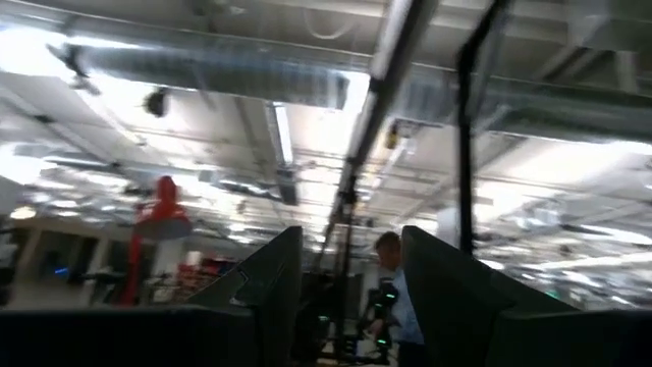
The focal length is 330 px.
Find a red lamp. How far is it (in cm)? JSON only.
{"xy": [164, 224], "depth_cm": 67.4}
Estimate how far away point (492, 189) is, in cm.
293.0
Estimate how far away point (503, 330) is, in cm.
5.6
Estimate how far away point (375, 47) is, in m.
1.83
